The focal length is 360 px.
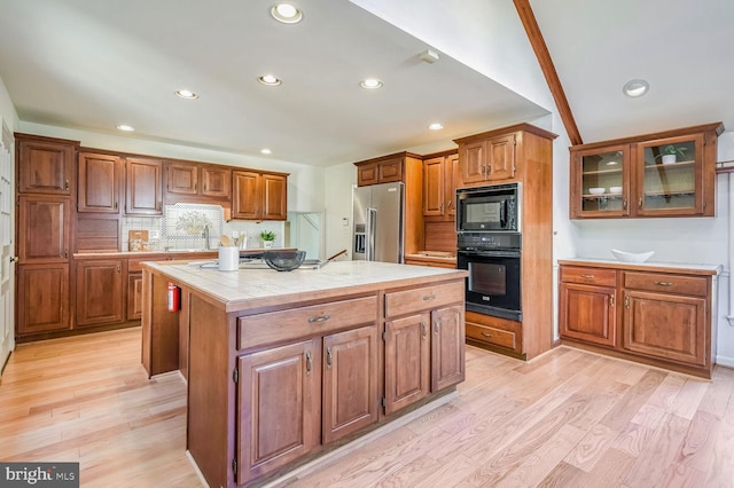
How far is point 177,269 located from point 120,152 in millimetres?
2923

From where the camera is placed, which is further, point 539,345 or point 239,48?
point 539,345

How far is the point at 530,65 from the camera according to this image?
10.4ft

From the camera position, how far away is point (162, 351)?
2836 millimetres

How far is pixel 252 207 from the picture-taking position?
5520 mm

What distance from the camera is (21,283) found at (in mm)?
3668

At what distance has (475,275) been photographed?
3.60m

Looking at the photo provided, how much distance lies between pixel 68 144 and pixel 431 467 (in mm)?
4673

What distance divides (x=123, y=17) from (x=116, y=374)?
2586 mm

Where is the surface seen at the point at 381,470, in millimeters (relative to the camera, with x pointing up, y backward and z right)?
(-1116, -1771, 71)

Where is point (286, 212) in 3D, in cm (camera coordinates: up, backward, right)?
(52, -590, -133)

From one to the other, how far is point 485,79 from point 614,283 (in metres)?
2.19

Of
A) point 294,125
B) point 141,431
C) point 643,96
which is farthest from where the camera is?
point 294,125

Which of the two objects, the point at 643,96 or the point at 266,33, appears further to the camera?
the point at 643,96

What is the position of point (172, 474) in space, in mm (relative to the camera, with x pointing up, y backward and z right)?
(-1109, -1725, -933)

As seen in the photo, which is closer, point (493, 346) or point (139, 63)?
point (139, 63)

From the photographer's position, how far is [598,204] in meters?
3.64

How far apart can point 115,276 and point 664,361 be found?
5606 millimetres

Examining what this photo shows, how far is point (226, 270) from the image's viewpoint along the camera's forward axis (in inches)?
87.5

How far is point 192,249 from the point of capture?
17.2ft

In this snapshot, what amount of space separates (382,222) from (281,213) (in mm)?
2012

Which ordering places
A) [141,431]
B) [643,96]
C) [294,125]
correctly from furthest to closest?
1. [294,125]
2. [643,96]
3. [141,431]

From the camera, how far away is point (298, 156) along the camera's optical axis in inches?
228
